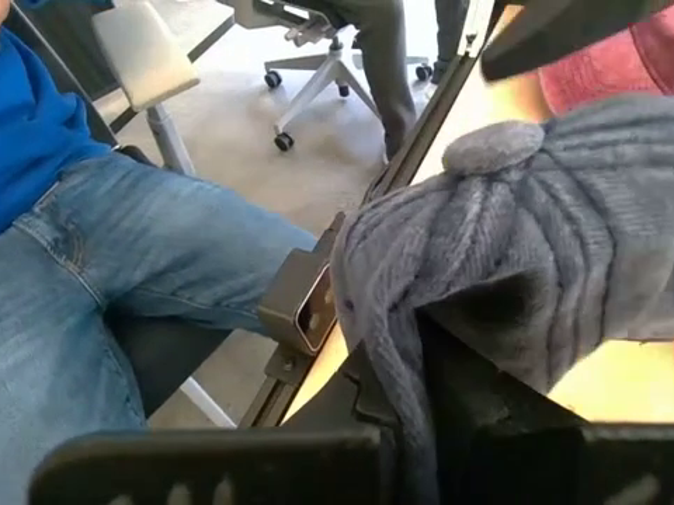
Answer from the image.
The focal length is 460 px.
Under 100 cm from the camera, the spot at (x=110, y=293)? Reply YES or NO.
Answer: YES
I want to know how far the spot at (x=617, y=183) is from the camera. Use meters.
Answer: about 0.085 m
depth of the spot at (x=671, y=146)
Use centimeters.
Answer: about 8.6 cm
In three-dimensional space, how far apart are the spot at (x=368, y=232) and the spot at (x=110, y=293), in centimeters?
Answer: about 58.9 cm
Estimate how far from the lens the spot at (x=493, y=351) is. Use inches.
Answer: about 3.7 in
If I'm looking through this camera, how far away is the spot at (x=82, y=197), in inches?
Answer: about 24.2 in
